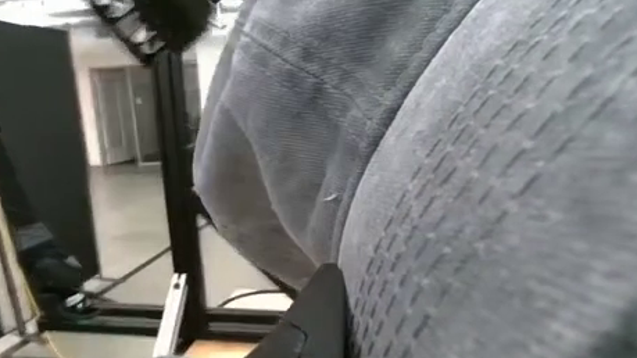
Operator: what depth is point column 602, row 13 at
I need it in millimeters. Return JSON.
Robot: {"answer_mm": 61}
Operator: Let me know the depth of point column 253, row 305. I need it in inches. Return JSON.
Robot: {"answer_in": 28.6}
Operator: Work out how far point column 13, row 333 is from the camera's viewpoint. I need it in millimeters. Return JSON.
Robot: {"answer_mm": 2307}
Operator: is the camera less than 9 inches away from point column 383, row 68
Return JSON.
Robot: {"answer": true}
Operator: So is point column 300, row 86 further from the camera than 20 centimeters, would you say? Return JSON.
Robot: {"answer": false}
